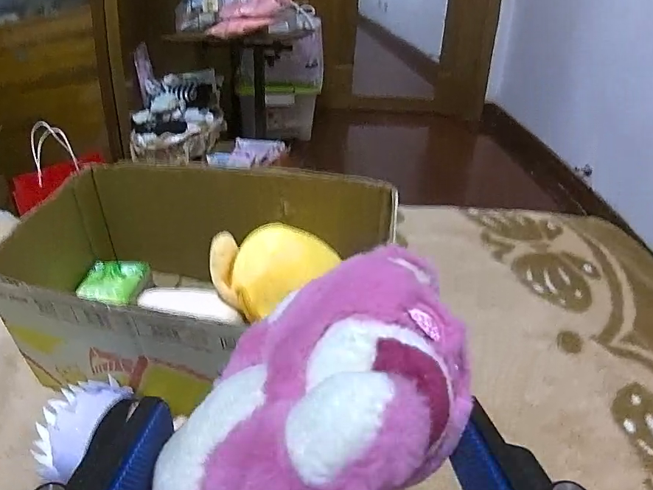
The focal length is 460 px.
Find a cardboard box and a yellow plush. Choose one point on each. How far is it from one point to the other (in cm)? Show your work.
Cardboard box: at (161, 216), depth ≈ 34.8 cm
Yellow plush: at (280, 259), depth ≈ 29.1 cm
Difference in the image plane ≈ 10.6 cm
Depth difference = 34.8 − 29.1 = 5.7 cm
Straight-line distance = √(difference in the image plane² + depth difference²) = √(10.6² + 5.7²) = 12.0 cm
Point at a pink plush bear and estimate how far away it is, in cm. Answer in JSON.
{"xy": [341, 399], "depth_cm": 6.8}
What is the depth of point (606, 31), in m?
1.116
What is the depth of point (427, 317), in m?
0.090
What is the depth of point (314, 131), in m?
1.773
